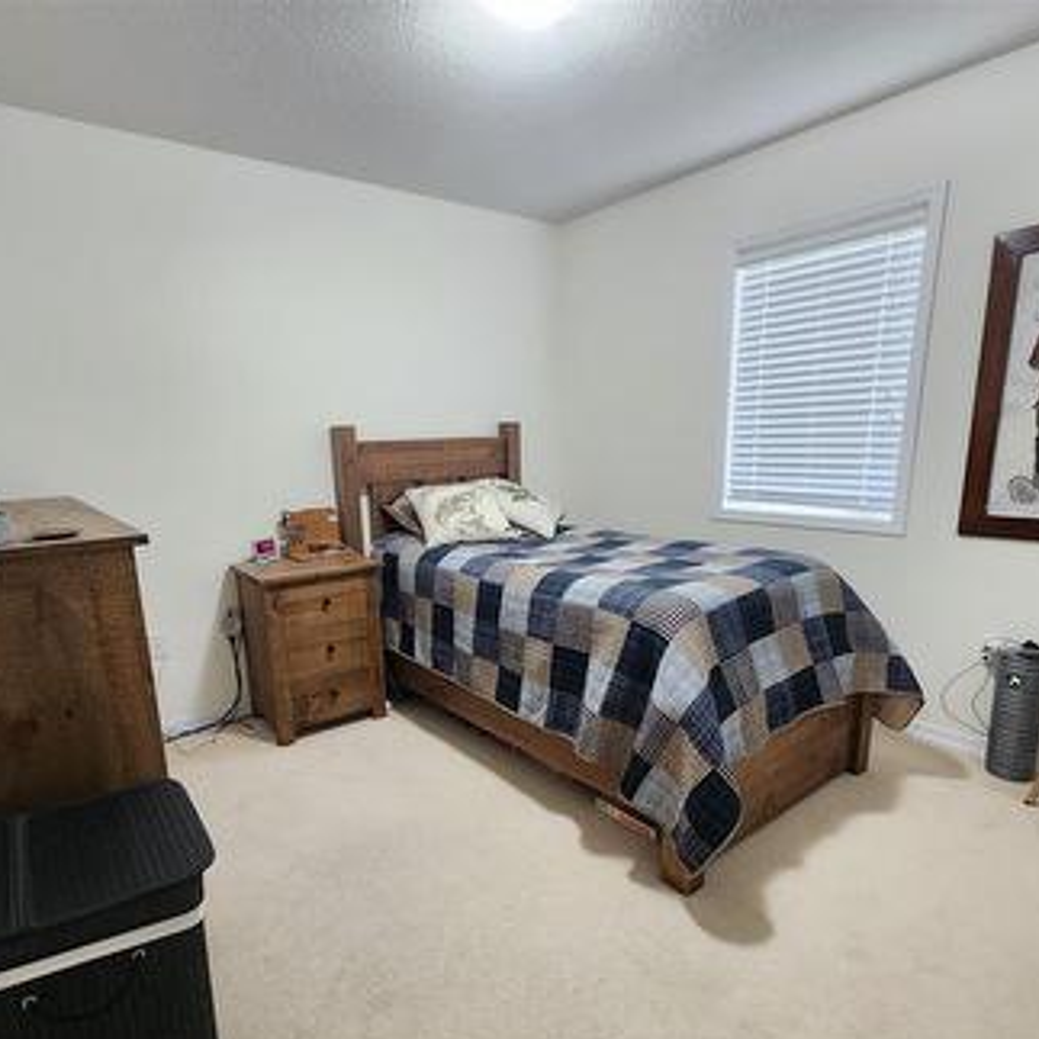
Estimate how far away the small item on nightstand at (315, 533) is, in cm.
306.8
